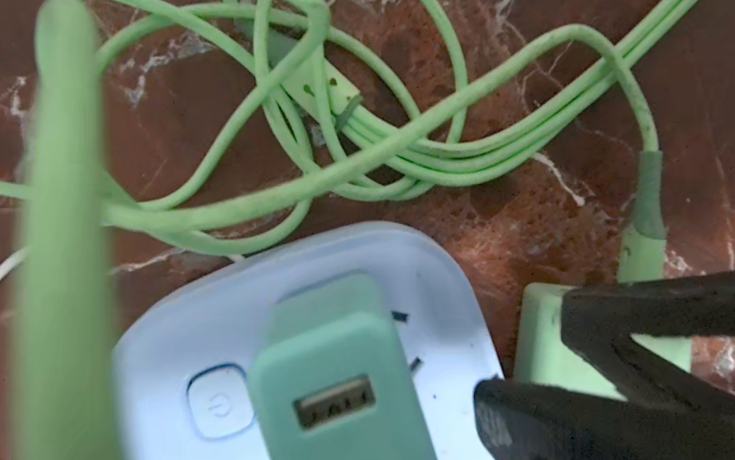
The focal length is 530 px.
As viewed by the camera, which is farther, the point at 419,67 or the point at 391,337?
the point at 419,67

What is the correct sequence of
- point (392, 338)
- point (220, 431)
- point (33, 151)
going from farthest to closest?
point (33, 151), point (220, 431), point (392, 338)

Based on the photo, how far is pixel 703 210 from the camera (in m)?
0.164

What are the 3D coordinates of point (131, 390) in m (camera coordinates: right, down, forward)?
(-0.058, 0.036, 0.131)

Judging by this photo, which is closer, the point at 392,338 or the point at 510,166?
the point at 392,338

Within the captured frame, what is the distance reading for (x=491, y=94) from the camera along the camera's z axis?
0.519ft

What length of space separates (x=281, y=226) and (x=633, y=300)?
0.304ft

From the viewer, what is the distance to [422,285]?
133 mm

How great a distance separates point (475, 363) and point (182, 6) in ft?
0.399

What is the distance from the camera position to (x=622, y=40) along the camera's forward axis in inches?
6.00

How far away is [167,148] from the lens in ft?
0.514

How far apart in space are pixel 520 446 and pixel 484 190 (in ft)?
0.249

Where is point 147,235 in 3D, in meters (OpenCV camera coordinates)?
(-0.066, 0.001, 0.159)

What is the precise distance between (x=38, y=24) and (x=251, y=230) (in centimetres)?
8.3

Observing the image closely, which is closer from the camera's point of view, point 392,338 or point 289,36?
point 392,338

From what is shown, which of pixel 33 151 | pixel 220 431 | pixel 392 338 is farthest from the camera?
pixel 33 151

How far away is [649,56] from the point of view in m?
0.159

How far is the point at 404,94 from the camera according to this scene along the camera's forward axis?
0.504 ft

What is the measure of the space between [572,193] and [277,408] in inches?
4.52

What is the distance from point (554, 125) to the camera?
0.152 metres

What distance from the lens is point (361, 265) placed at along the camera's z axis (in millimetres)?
130

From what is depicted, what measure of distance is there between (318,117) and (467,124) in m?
0.045

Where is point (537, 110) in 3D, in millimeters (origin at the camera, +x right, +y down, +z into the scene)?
(49, -32, 152)
